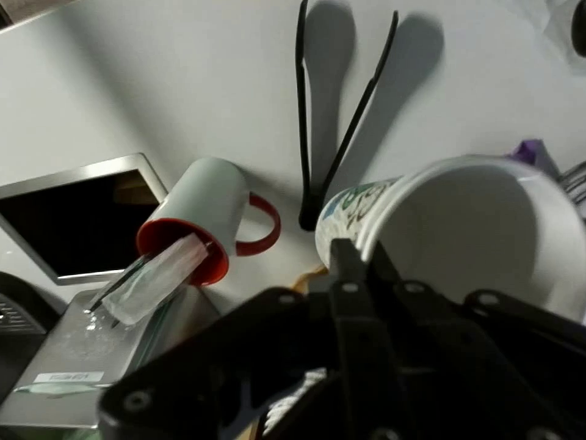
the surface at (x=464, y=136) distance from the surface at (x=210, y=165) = 24.3cm
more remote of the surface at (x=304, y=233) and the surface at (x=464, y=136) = the surface at (x=304, y=233)
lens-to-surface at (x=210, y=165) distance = 45.6cm
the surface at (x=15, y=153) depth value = 52.4cm
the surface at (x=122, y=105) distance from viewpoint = 45.2cm
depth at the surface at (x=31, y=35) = 41.9cm
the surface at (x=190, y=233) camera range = 42.2cm
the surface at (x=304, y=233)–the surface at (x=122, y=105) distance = 23.9cm
